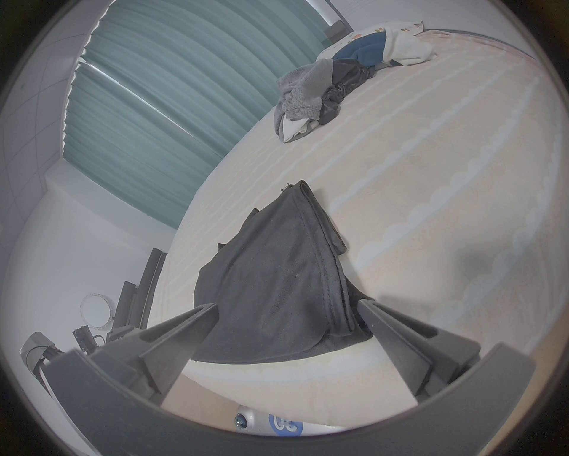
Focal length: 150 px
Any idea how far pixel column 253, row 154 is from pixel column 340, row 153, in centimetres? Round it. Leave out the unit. 44
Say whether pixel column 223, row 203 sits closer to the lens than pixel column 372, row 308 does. No.
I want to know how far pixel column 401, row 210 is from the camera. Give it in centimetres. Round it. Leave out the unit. 12
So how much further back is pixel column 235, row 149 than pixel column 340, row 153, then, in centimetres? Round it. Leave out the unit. 84
